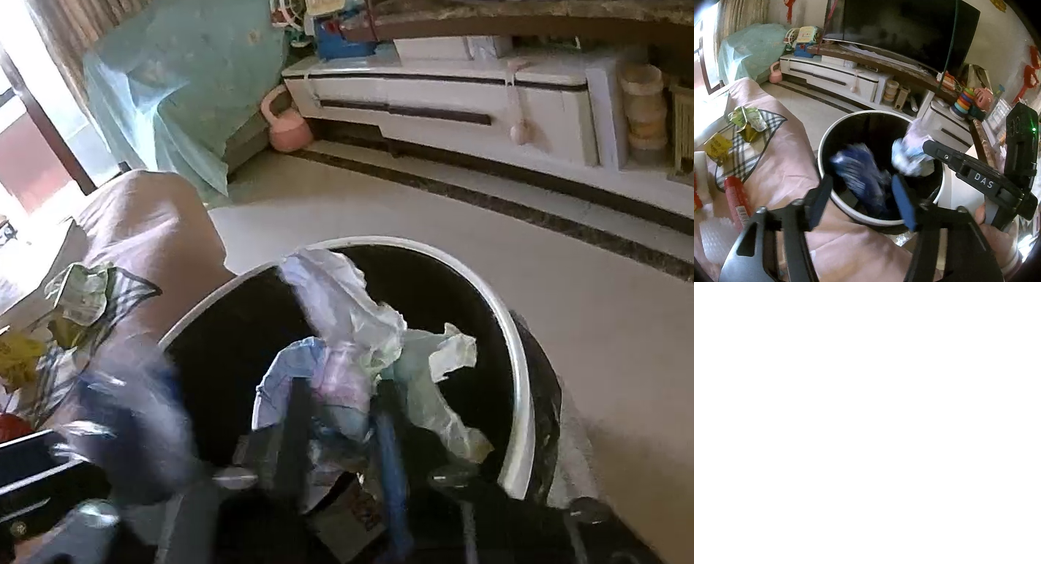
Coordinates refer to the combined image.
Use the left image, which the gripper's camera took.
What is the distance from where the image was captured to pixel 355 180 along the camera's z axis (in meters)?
1.371

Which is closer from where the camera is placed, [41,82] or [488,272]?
[488,272]

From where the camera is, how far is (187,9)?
154.7cm

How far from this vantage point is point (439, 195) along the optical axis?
3.733 ft

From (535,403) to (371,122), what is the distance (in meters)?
1.305

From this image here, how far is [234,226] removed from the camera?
1.438 m

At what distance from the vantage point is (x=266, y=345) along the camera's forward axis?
10.47 inches

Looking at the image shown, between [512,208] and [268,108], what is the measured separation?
1034mm

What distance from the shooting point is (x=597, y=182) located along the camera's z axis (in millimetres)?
826

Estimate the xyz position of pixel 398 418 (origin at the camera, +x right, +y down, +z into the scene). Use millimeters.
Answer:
(12, 32, 103)

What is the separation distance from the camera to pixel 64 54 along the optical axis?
1782 mm

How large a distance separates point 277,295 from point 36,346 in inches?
9.87

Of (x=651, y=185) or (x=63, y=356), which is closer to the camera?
(x=63, y=356)

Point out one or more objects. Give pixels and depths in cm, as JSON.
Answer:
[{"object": "bin", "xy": [521, 358], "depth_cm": 14.2}]

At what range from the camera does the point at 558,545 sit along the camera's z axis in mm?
63

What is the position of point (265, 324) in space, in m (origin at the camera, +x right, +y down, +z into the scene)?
(-0.048, 0.025, 0.262)

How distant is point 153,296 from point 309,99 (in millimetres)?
1356

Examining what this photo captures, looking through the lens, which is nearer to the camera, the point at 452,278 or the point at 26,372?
the point at 452,278
